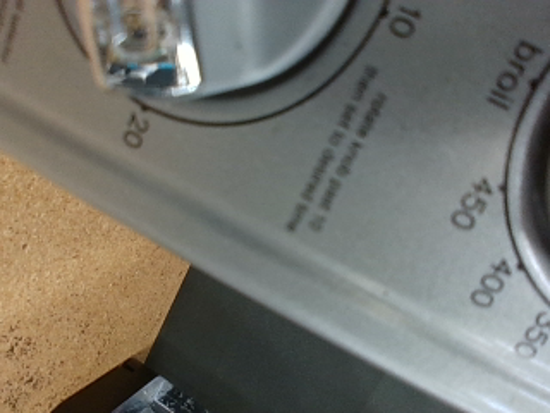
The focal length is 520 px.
what depth is the surface at [337, 338] at
In centimeters, please.
About 6.8 cm.
Need the farther of the surface at [4, 252] and the surface at [404, 215] from the camera.
The surface at [4, 252].
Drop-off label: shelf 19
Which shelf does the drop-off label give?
Shelf 19
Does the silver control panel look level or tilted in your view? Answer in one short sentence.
The panel looks tilted, running diagonally across the view.
camera distance: the spot seen at [325, 224] less than the surface at [90, 327]? Answer yes or no.
Yes.
Range to the surface at [227, 226] (centimeters)?
About 6.7 cm.
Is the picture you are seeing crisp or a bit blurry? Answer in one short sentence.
The picture is a bit blurry, with soft edges on the printed text.
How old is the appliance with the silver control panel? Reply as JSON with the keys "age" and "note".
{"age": null, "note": "can't tell the appliance's age from the photo"}
